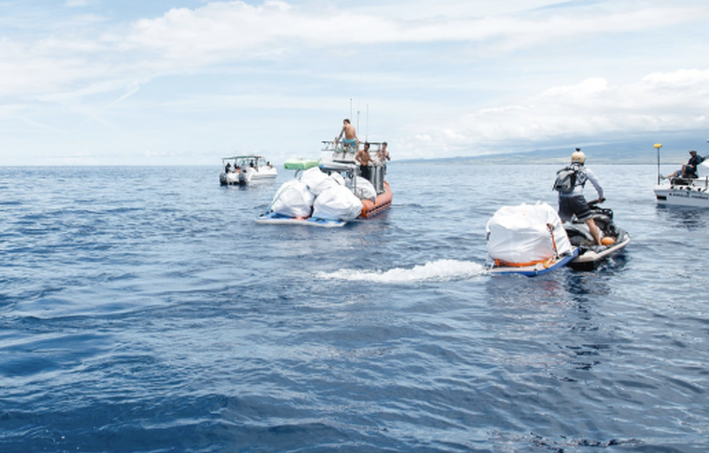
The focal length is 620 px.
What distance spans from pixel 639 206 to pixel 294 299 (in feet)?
103

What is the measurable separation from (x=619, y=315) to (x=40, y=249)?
50.9 ft

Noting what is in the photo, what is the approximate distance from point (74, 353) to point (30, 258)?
31.1ft

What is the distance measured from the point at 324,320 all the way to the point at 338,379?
9.36 feet

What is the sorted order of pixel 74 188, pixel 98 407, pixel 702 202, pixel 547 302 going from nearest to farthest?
1. pixel 98 407
2. pixel 547 302
3. pixel 702 202
4. pixel 74 188

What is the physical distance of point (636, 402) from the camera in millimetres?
7775

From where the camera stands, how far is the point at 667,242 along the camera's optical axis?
72.8 feet

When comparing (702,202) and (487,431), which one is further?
(702,202)

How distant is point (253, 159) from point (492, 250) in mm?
46735

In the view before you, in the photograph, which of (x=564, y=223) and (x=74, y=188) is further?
(x=74, y=188)

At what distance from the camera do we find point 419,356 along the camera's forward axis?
353 inches

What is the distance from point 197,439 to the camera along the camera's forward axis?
599 cm

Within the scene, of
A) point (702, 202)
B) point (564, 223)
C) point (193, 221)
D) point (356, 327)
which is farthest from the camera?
point (702, 202)

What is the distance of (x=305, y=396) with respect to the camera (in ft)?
23.8

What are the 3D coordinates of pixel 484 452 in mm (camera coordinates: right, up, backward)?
(1100, -2043, -6256)

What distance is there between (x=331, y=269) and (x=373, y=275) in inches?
44.6

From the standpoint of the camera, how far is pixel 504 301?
12.5 metres

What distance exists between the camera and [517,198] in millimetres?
48005

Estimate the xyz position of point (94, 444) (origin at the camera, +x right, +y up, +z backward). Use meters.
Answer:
(-2.48, -2.06, -5.71)

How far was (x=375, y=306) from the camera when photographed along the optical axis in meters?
11.8

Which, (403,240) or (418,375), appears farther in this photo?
(403,240)

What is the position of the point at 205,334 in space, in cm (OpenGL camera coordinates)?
(-240, -169, -966)

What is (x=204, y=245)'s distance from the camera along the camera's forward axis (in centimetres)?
1974
